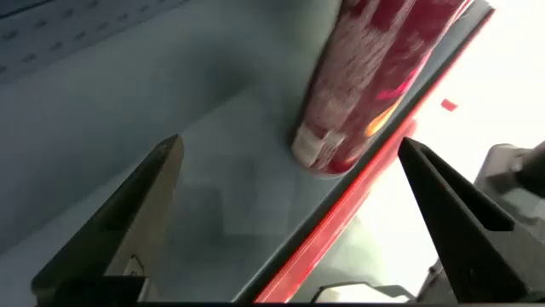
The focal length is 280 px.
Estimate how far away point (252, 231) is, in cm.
21.3
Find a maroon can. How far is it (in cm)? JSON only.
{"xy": [388, 31], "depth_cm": 13.4}
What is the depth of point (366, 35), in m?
0.141
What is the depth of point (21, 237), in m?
0.192
